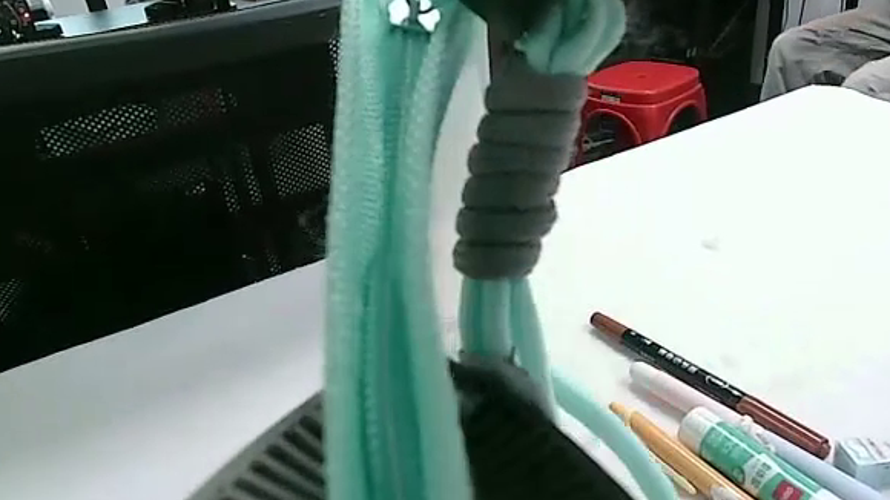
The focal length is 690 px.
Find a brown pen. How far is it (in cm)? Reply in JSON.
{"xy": [683, 376], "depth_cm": 37.4}
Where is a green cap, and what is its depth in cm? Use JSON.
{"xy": [768, 483], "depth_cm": 29.3}
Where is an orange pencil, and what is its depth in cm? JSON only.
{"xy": [698, 474], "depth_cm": 30.8}
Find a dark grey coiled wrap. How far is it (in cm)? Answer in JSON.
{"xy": [507, 184], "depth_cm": 11.7}
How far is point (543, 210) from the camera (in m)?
0.120
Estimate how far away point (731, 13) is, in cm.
242.9
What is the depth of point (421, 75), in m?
0.115
